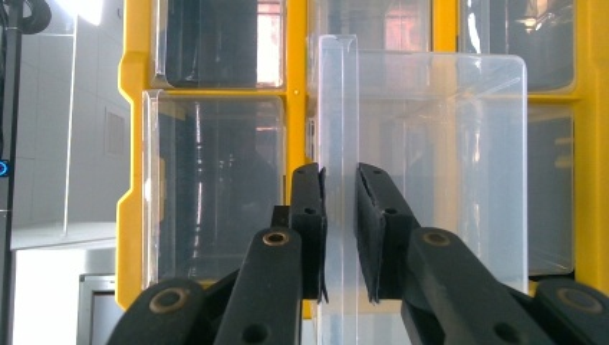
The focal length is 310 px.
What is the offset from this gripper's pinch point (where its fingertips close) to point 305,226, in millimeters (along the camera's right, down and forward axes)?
(-10, 6, -36)

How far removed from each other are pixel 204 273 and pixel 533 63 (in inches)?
9.93

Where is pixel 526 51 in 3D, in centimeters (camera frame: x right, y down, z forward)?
(14.7, -8.1, 20.6)

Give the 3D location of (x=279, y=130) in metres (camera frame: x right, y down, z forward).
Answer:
(-0.016, -0.027, 0.195)

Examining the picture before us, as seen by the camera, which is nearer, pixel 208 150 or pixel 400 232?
pixel 400 232

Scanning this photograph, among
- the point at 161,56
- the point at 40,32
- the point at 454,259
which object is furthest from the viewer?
the point at 40,32

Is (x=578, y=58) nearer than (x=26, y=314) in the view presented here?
Yes

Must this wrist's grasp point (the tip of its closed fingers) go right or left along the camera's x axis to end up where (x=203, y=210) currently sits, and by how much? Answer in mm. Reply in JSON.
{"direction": "left", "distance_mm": 72}

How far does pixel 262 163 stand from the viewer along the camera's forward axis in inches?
7.66

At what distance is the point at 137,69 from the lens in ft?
0.606

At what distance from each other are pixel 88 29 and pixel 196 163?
6.437ft

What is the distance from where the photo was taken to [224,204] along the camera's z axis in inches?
7.61

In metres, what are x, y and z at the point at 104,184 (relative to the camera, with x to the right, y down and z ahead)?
(-1.063, 0.063, 1.638)

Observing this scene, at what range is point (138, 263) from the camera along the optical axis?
179mm

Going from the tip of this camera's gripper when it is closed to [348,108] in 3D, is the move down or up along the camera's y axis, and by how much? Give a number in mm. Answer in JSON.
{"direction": "up", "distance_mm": 26}

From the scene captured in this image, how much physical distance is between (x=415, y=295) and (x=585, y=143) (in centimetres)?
20.3

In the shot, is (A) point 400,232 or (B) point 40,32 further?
(B) point 40,32

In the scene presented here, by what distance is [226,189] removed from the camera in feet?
0.635

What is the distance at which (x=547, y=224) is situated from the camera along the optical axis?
0.671 feet

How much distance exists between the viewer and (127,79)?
18.4 centimetres

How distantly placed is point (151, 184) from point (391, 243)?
5.77 inches

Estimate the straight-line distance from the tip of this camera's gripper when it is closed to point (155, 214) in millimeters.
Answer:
116

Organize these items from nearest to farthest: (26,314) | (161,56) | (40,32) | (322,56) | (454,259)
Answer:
(454,259) < (322,56) < (161,56) < (26,314) < (40,32)

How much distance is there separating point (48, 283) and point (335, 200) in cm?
184.9

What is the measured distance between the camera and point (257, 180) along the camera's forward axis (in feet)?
0.638

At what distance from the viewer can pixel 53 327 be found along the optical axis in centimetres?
140.6
